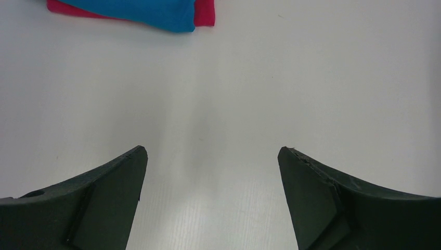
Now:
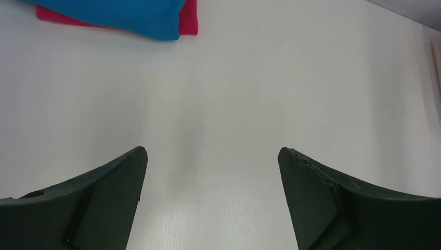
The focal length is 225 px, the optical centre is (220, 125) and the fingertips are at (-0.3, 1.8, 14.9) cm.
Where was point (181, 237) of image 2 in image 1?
[193, 242]
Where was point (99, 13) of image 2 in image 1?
[109, 4]
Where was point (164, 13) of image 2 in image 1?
[178, 3]
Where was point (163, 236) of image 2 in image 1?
[173, 240]
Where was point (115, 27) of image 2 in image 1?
[127, 19]
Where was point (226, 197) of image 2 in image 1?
[241, 202]
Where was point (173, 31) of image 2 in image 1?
[189, 22]
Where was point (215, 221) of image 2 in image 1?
[228, 226]
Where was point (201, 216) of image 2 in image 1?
[214, 220]
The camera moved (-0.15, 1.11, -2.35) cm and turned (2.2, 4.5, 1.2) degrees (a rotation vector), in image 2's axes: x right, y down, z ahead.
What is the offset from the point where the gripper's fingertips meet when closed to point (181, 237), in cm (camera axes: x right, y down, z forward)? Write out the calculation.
In image 1: (193, 242)
Lens distortion: small
Corrected for the turn = (193, 242) rotated by (-2.2, -4.5, -1.2) degrees = (177, 256)
Disparity in y = 256 − 237 = 19 px
Pixels from centre = 256 − 125 = 131 px
Depth = (focal length × move down − pixels from centre × move ahead) / disparity = (225 × 1.11 − 131 × (-2.35)) / 19 = (249.75 − (-307.85)) / 19 = 557.6 / 19 = 29.3 cm
Right of the camera ≈ -5.1 cm
Down from the camera ≈ 14.7 cm
Offset = (right, down, depth) − fingertips = (-5.1, 14.7, 29.3) − (-0.3, 1.8, 14.9) = (-4.8, 12.9, 14.4) cm
Between the fingers? no
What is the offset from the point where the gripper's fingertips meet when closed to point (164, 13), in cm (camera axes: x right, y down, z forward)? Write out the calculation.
In image 1: (178, 3)
Lens distortion: small
Corrected for the turn = (178, 3) rotated by (-2.2, -4.5, -1.2) degrees = (158, 13)
Disparity in x = 158 − 164 = -6 px, too small to triangulate
Estimated depth ≈ 31.0 cm
Right of the camera = (x − centre x) × depth / focal length = (164 − 220) × 31.0 / 225 = -7.7 cm
Down from the camera = (y − centre y) × depth / focal length = (13 − 125) × 31.0 / 225 = -15.4 cm
Offset = (right, down, depth) − fingertips = (-7.7, -15.4, 31.0) − (-0.3, 1.8, 14.9) = (-7.4, -17.2, 16.1) cm
Between the fingers? no
